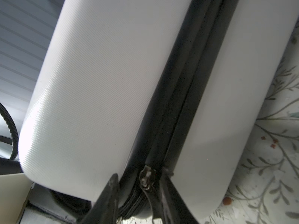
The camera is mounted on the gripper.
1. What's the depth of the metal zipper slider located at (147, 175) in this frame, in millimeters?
Approx. 94 mm.
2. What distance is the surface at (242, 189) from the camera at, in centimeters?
Approx. 14.0 cm.
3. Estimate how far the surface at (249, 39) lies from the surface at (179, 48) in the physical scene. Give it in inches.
Approx. 2.5 in.
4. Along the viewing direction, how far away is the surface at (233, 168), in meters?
Approx. 0.127 m.
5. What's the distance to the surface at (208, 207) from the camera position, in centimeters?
Approx. 12.6 cm.
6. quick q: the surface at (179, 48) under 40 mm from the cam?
No.
